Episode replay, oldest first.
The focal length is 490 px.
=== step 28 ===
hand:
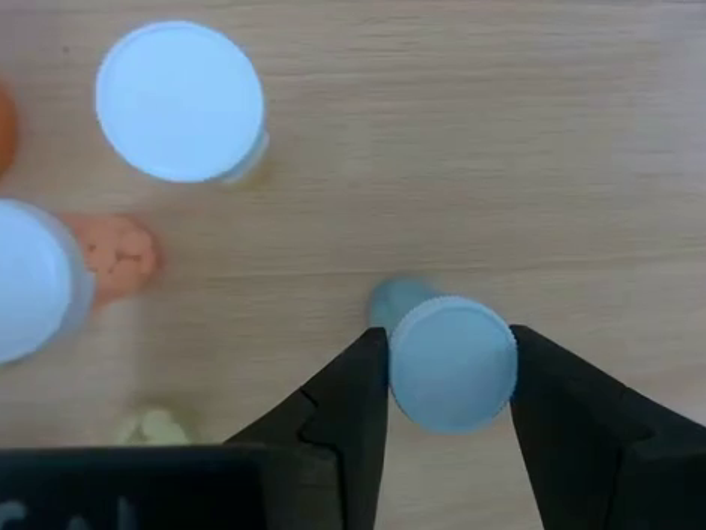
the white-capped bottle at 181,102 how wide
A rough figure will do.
1 inch
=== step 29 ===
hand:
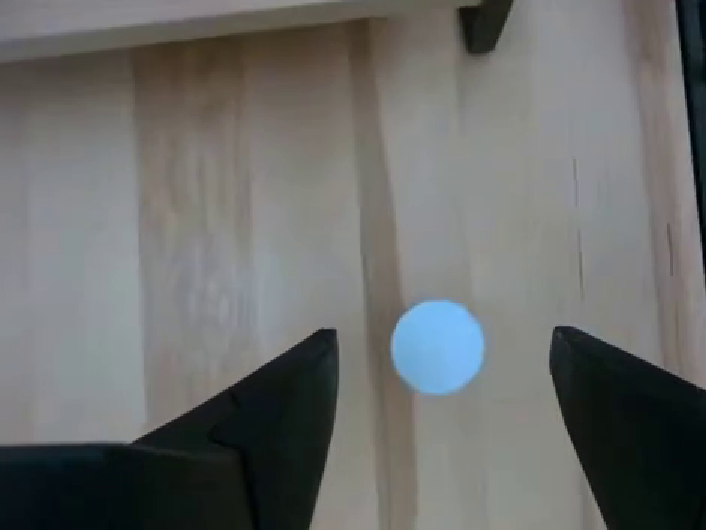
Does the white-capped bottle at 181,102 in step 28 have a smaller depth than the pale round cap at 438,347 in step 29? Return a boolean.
true
